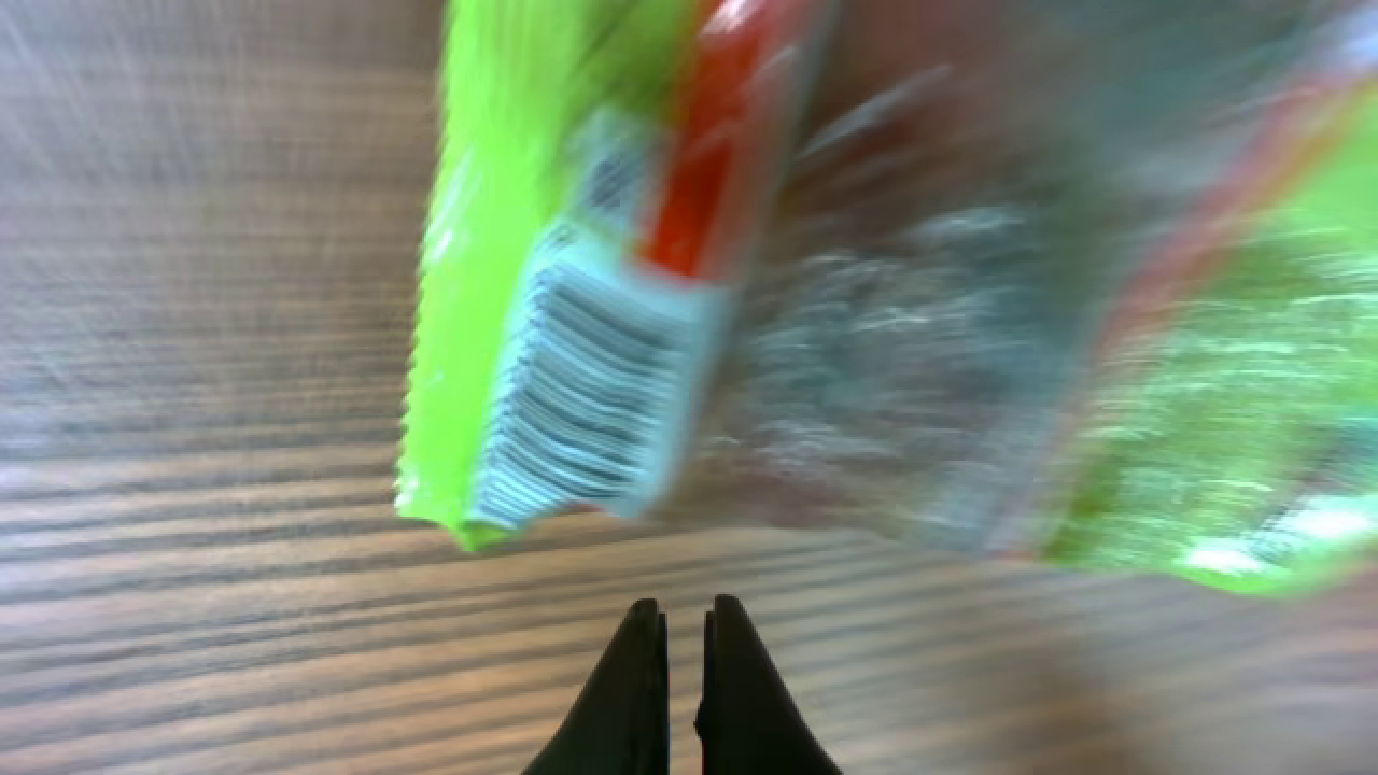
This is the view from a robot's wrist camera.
Input: For my lab report, what is the width of the barcode at (591, 386) (inches)? Number only.
Output: 1.0
Input: i need the depth for the barcode at (591, 386)
Measure in inches. Number only.
Output: 3.8
